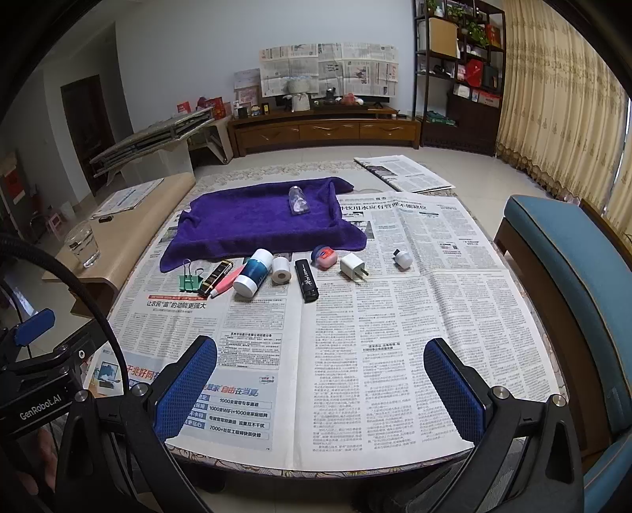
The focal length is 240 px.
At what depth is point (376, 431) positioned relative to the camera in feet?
0.709

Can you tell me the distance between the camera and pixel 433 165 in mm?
1787

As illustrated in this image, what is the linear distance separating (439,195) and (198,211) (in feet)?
1.996

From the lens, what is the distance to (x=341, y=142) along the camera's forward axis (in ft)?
6.904

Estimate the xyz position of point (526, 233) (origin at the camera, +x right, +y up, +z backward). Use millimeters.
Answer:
(758, 132, -652)

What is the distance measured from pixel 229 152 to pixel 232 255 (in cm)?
210.2

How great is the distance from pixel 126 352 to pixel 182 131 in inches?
59.16

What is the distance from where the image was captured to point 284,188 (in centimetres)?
55.7

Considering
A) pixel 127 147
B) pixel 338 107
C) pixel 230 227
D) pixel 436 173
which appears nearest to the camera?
pixel 230 227

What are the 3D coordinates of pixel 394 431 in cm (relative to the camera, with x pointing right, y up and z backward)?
(8.0, -17.6, -21.3)

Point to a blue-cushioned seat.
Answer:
(569, 268)

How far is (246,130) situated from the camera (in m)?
1.964

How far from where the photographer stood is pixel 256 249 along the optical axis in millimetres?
418

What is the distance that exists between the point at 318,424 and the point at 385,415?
0.074m

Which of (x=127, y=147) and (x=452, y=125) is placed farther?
(x=452, y=125)

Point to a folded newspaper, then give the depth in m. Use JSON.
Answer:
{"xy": [403, 174], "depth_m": 0.646}

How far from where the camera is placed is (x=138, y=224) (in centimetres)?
48.4

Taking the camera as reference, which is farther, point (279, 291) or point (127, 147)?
point (127, 147)

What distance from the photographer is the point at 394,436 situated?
8.22 inches
